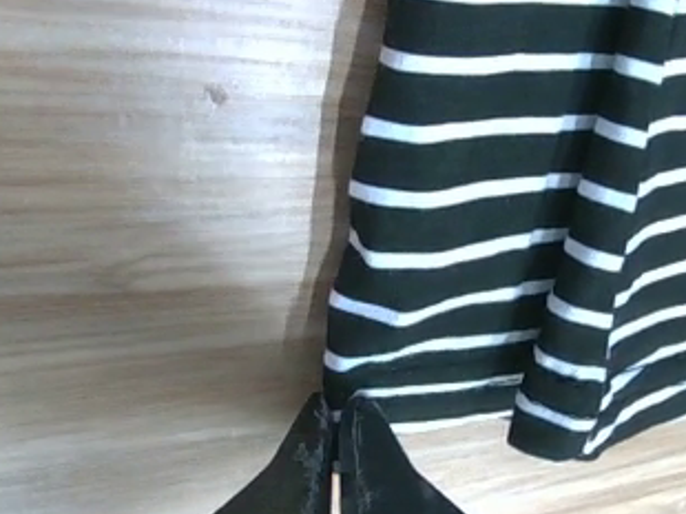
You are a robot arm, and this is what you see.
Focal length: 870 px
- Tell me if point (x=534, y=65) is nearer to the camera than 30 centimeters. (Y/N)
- Y
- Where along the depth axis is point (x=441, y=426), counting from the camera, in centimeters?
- around 16.5 centimeters
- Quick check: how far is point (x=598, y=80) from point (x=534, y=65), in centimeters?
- around 1.5 centimeters
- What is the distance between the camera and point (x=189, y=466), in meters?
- around 0.141 meters
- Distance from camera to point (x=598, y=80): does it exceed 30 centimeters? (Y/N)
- N
